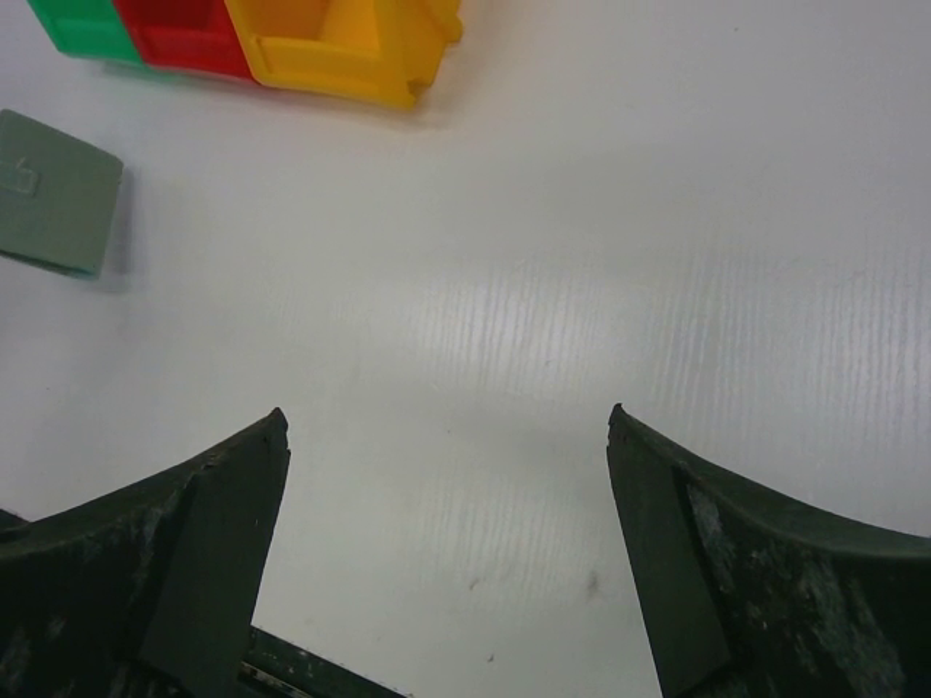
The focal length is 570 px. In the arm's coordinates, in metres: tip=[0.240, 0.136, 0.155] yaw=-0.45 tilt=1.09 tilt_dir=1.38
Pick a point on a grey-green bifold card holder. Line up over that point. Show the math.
Grey-green bifold card holder: at (60, 182)
Spot straight below the gripper: (587, 434)
Error right in the image: about -0.346 m
Error up in the image: about 0.177 m
Image right, in the arm's axes = (cos(yaw), sin(yaw)) = (cos(-0.45), sin(-0.45)) = (0.900, -0.435)
Image up, in the arm's axes = (-sin(yaw), cos(yaw)) = (0.435, 0.900)
Move = error right * image right + error up * image up = -0.346 * (0.900, -0.435) + 0.177 * (0.435, 0.900) = (-0.234, 0.310) m
New position = tip + move = (0.240, 0.136) + (-0.234, 0.310) = (0.006, 0.446) m
Distance to move = sqrt((-0.234)^2 + 0.310^2) = 0.388 m
Lined up to begin with (within 0.02 m)? 0.388 >= 0.02, so no
